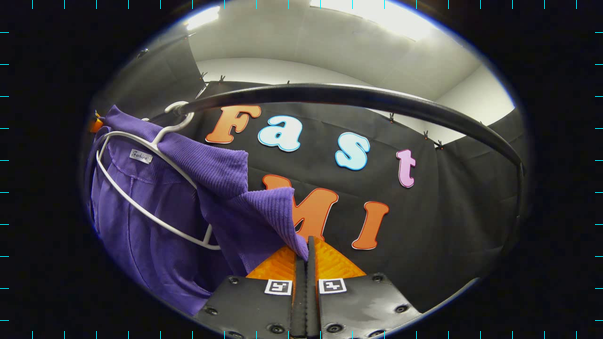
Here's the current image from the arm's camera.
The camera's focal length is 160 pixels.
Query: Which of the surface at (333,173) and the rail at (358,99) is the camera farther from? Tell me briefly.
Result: The surface at (333,173), by depth.
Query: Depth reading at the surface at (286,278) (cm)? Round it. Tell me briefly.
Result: Somewhere near 7 cm.
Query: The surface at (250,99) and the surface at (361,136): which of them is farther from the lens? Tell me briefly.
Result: Farther: the surface at (361,136)
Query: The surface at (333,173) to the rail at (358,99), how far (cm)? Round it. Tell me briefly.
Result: About 66 cm.
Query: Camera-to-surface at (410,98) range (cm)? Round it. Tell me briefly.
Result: About 7 cm from the camera.
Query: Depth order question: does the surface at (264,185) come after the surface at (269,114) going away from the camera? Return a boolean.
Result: False
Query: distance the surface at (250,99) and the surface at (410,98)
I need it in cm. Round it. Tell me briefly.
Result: Best guess: 14 cm.
